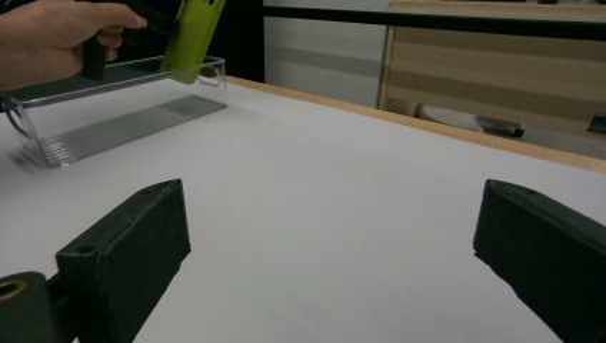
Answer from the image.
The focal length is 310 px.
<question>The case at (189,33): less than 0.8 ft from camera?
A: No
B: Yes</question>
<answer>A</answer>
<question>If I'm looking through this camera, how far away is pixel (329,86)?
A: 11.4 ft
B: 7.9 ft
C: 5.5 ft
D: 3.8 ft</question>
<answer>C</answer>
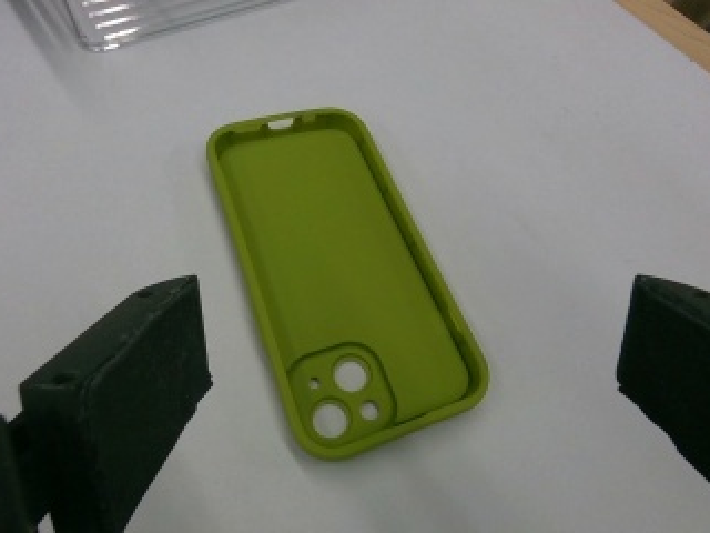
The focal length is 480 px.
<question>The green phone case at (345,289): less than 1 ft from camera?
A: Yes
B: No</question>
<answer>A</answer>
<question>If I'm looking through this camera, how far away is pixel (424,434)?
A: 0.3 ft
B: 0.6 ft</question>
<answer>B</answer>
